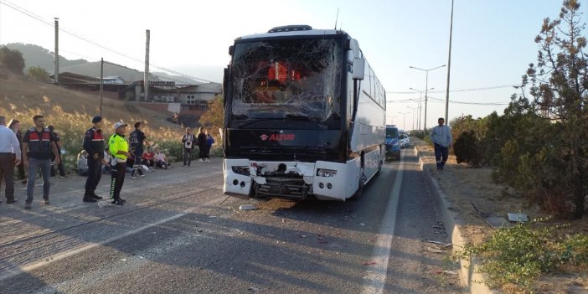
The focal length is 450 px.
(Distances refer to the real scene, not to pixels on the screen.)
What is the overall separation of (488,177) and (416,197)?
362 cm

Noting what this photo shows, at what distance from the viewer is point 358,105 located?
919 cm

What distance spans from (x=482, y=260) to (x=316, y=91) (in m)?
4.31

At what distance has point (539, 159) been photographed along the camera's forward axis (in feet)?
21.8

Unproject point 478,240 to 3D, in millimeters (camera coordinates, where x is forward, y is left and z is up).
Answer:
(5883, -2408, -1223)

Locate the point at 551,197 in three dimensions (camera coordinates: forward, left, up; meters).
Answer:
(6.84, -3.91, -0.76)

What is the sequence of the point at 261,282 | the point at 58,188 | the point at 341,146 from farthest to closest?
the point at 58,188 > the point at 341,146 > the point at 261,282

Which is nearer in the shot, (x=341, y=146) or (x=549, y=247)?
(x=549, y=247)

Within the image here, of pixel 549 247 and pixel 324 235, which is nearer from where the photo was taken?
pixel 549 247

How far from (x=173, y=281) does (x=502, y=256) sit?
11.6ft

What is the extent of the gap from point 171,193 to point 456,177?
851 centimetres

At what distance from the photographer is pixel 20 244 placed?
19.6 feet

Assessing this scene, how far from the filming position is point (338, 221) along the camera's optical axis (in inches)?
320

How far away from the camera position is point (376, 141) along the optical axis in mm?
14102

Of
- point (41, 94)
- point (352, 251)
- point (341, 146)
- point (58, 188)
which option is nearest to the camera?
point (352, 251)

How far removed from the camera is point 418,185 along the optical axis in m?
14.0

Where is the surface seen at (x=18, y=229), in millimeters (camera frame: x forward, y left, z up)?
(6848, 4189, -1246)

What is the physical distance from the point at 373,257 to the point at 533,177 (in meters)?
2.85

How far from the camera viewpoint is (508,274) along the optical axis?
4.30 metres

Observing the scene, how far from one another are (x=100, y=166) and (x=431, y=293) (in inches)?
291

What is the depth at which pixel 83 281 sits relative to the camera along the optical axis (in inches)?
182

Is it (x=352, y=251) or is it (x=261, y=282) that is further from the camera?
(x=352, y=251)

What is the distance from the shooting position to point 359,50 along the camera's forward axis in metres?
9.60
